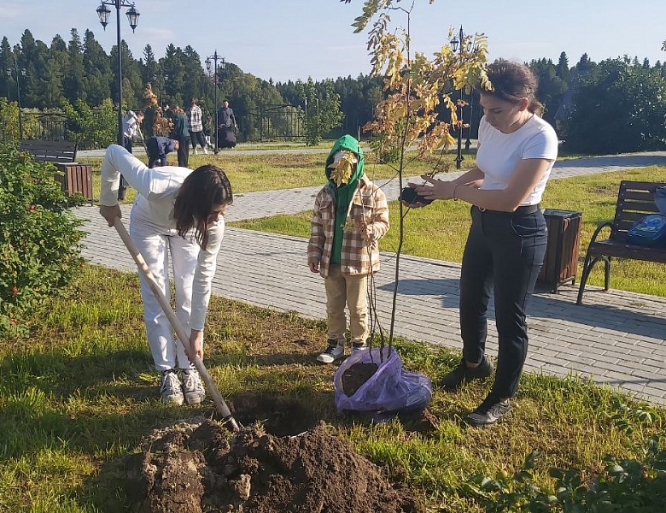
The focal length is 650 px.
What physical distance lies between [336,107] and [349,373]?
25.6m

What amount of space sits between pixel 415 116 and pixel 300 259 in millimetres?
4495

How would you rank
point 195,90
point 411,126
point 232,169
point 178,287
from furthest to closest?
point 195,90 → point 232,169 → point 178,287 → point 411,126

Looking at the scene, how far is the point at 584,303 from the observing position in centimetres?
598

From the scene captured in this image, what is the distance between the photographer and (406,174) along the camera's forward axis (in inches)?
690

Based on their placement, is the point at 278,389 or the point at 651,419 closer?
the point at 651,419

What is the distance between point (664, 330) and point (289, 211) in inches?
273

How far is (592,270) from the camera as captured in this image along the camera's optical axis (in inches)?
286

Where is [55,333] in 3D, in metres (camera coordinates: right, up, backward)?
(-2.12, -0.58, -4.99)

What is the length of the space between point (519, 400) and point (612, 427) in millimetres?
553

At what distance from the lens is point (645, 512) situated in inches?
71.2

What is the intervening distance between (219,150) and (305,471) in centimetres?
2343

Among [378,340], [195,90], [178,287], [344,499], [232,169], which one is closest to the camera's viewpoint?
[344,499]

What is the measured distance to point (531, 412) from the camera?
3.74 m

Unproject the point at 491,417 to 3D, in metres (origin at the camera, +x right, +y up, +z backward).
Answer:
(0.87, -0.88, -3.57)

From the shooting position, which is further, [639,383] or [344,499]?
[639,383]

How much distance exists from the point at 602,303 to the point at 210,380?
4.06 meters

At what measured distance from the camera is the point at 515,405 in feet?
12.5

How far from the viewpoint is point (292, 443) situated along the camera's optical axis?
116 inches

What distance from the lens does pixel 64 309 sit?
17.7ft

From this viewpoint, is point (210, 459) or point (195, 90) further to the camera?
point (195, 90)

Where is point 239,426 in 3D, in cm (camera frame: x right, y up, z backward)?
(-49, -89, -344)

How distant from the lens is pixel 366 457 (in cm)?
320
